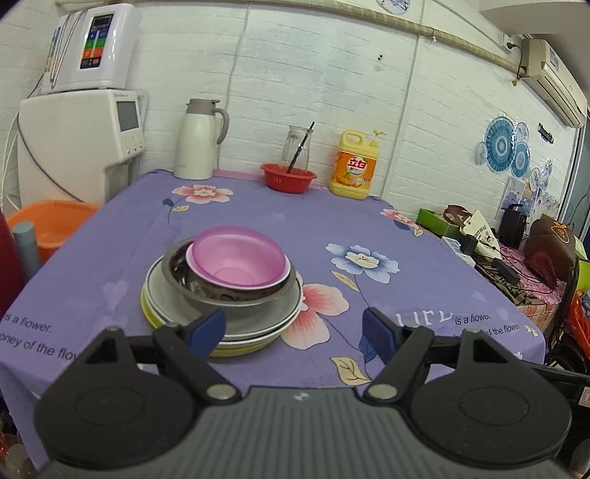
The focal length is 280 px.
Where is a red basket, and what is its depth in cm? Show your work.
Position in the image: (295, 182)
Endpoints: (265, 174), (309, 184)
Span in pixels = √((309 − 265)² + (184 − 174)²) = 45 px
Real span ≈ 14.4 cm
Distance = focal length × real span / span in pixels = 280 × 14.4 / 45 = 89.6 cm
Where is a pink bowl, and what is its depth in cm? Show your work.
Position in the image: (234, 257)
Endpoints: (191, 246), (285, 268)
Span in pixels = √((285 − 191)² + (268 − 246)²) = 97 px
Real span ≈ 10.4 cm
Distance = focal length × real span / span in pixels = 280 × 10.4 / 97 = 30.0 cm
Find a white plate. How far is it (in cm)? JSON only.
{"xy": [244, 323], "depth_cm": 24.8}
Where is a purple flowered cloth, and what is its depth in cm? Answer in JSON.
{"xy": [357, 255], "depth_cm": 53.0}
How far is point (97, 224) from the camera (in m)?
0.41
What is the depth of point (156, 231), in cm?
44.0
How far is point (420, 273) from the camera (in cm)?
51.1
